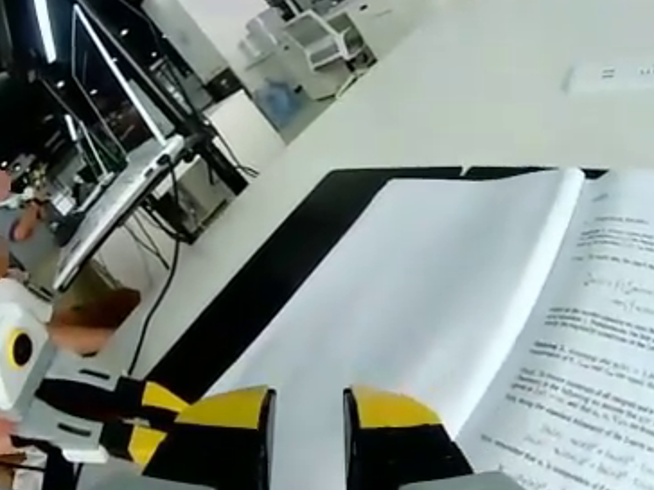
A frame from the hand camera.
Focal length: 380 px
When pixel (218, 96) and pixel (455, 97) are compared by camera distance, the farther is pixel (218, 96).
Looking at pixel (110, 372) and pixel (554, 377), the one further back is pixel (110, 372).
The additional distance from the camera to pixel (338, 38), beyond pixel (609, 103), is 252.0 cm.
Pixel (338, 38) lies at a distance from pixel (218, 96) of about 209.3 cm.
